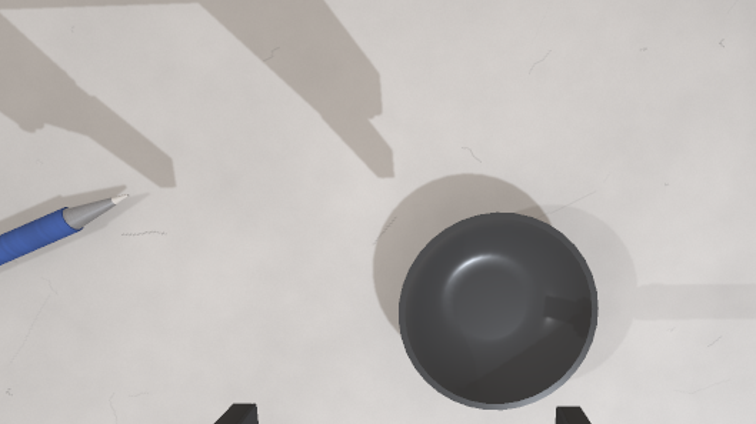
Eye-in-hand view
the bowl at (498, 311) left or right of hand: Right
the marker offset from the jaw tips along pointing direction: 89 mm
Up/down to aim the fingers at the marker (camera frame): Up
